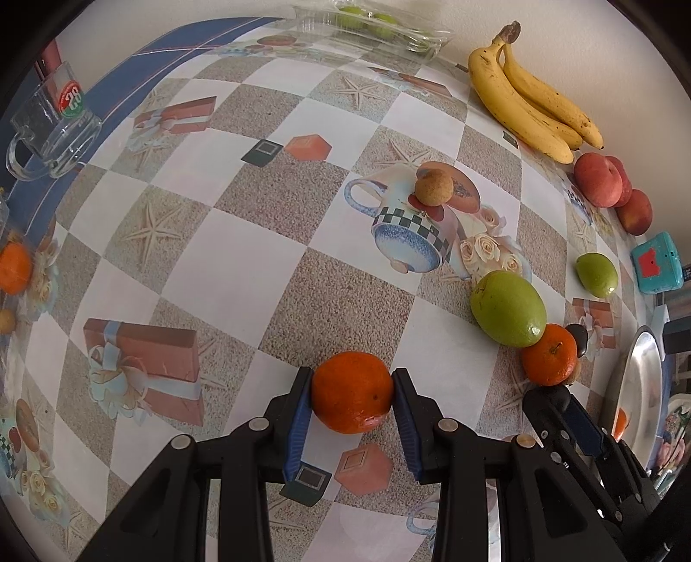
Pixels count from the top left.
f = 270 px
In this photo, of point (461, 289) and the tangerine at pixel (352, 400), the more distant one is point (461, 289).
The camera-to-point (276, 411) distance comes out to 8.4 cm.
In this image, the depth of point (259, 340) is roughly 12.6 cm.
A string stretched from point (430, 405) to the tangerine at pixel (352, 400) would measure 2.8 cm.
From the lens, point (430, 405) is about 8.6 cm away.
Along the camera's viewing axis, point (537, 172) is 19.5 cm out.
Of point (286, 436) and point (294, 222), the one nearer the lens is point (286, 436).
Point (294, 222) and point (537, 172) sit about 24.2 cm from each other.
